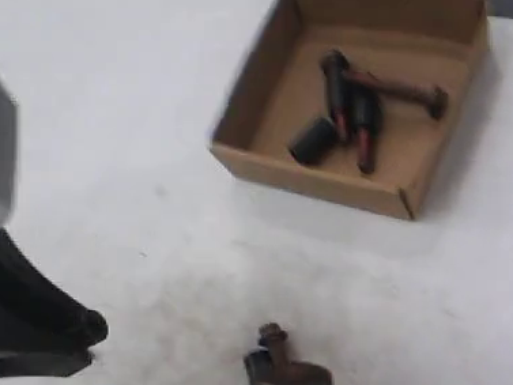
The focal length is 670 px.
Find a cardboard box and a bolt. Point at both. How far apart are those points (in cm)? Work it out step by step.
Cardboard box: at (419, 34), depth: about 49.5 cm
Bolt: at (434, 98), depth: about 45.5 cm
Offset across the image: about 5.8 cm
Depth offset = 49.5 - 45.5 = 4.0 cm
Straight-line distance = sqrt(offset across the image^2 + depth offset^2) = sqrt(5.8^2 + 4.0^2) = 7.0 cm
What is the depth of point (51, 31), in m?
0.658
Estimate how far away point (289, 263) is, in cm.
46.6
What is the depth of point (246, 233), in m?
0.487
